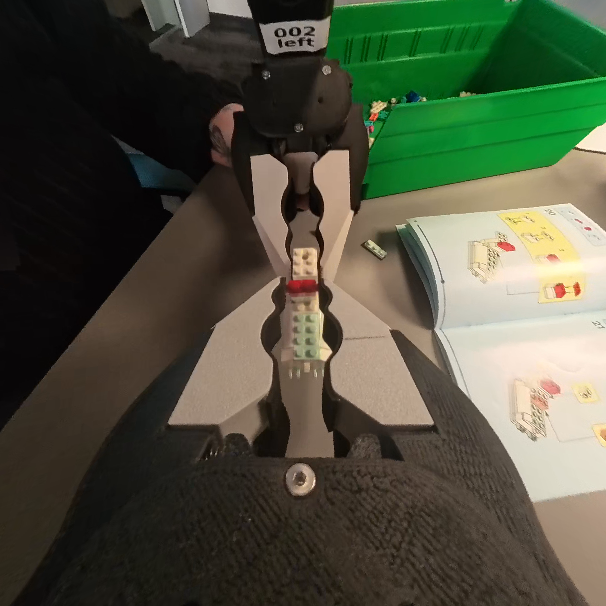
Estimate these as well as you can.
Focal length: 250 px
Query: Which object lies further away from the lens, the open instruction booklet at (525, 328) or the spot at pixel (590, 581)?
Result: open instruction booklet at (525, 328)
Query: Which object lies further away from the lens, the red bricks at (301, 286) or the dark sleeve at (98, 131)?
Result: dark sleeve
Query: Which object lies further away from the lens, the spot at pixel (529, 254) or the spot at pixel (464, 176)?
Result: spot at pixel (464, 176)
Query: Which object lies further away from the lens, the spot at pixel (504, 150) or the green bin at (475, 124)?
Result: spot at pixel (504, 150)
